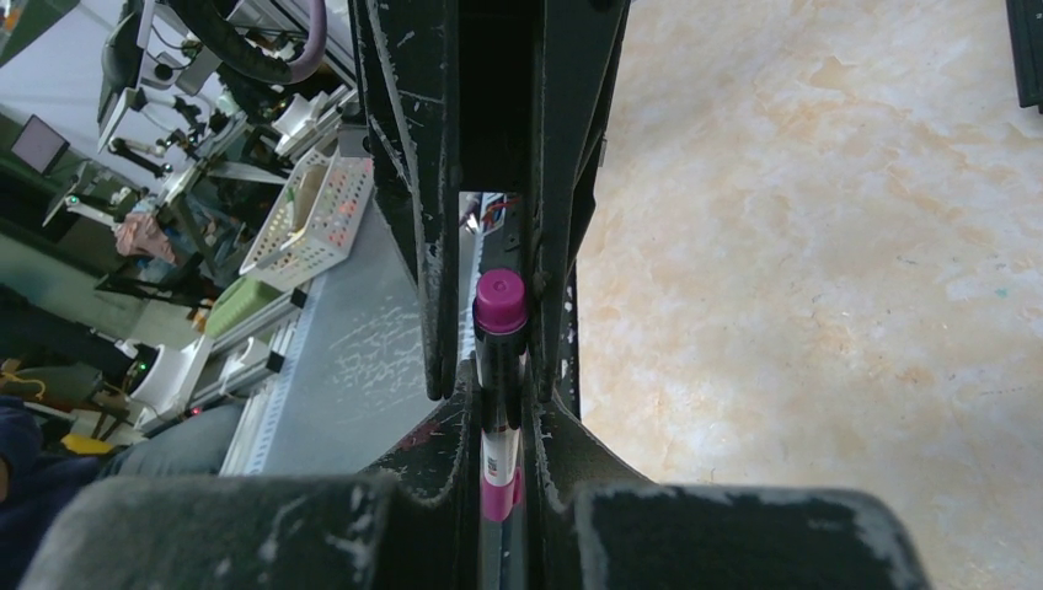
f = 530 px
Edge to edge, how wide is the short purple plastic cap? Approximately 10 millimetres.
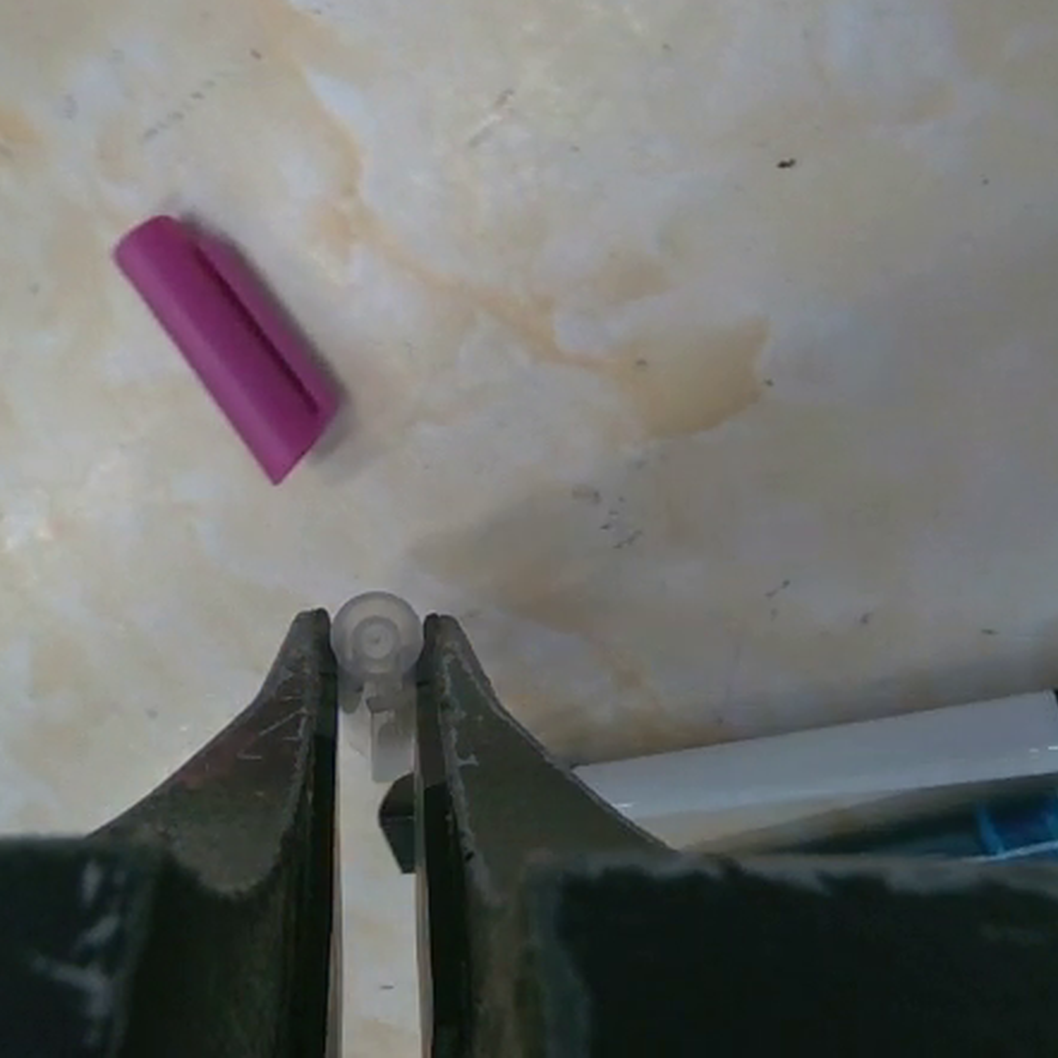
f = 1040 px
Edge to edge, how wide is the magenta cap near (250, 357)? Approximately 15 millimetres.
